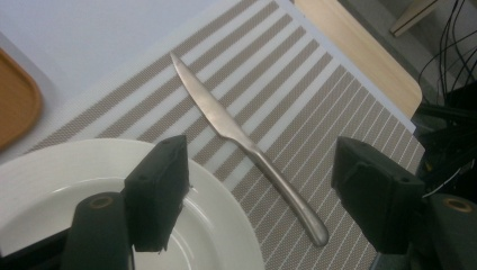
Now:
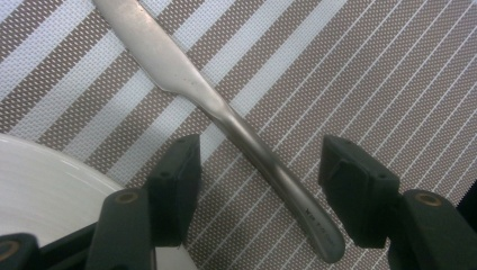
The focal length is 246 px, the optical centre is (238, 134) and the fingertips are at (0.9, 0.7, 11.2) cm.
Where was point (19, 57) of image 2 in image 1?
[148, 117]
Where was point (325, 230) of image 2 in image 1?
[315, 223]
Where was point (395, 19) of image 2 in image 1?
[351, 89]
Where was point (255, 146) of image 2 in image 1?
[271, 169]
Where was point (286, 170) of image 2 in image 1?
[290, 184]
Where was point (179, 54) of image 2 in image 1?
[230, 119]
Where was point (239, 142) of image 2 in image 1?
[261, 167]
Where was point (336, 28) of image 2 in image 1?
[316, 101]
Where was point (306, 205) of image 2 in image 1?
[302, 207]
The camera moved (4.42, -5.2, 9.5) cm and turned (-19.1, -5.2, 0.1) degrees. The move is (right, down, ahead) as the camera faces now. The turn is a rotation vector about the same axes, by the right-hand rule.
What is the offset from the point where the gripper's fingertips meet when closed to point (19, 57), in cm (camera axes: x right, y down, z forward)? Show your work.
Same point in image 1: (148, 117)
Lens distortion: small
Corrected for the turn = (148, 117) rotated by (19.1, 5.2, -0.1) degrees = (166, 31)
Shift in x = 166 − 19 = 147 px
Pixels from centre = 166 − 238 = -72 px
Depth = (focal length × move right − pixels from centre × move ahead) ÷ shift = (246 × 4.42 − (-72) × 9.5) ÷ 147 = (1087.32 − (-684)) ÷ 147 = 1771.32 ÷ 147 = 12.0 cm
Right of the camera = (x − centre x) × depth ÷ focal length = (19 − 238) × 12.0 ÷ 246 = -10.7 cm
Down from the camera = (y − centre y) × depth ÷ focal length = (57 − 134) × 12.0 ÷ 246 = -3.8 cm
From the fingertips = (right, down, depth) − fingertips = (-10.7, -3.8, 12.0) − (0.9, 0.7, 11.2) = (-11.6, -4.5, 0.8) cm
If I closed now, would that point be between the fingertips? no
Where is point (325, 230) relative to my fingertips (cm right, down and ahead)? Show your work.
Same point in image 1: (315, 223)
Lens distortion: small
Corrected for the turn = (315, 223) rotated by (19.1, 5.2, -0.1) degrees = (335, 139)
Shift in y = 139 − 230 = -91 px
Pixels from centre = 139 − 134 = 5 px
Depth = (focal length × move down − pixels from centre × move ahead) ÷ shift = (246 × (-5.2) − 5 × 9.5) ÷ (-91) = (-1279.2 − 47.5) ÷ (-91) = -1326.7 ÷ (-91) = 14.6 cm
Right of the camera = (x − centre x) × depth ÷ focal length = (325 − 238) × 14.6 ÷ 246 = 5.2 cm
Down from the camera = (y − centre y) × depth ÷ focal length = (230 − 134) × 14.6 ÷ 246 = 5.7 cm
From the fingertips = (right, down, depth) − fingertips = (5.2, 5.7, 14.6) − (0.9, 0.7, 11.2) = (4.3, 5.0, 3.4) cm
If I closed now, would that point be between the fingertips? no
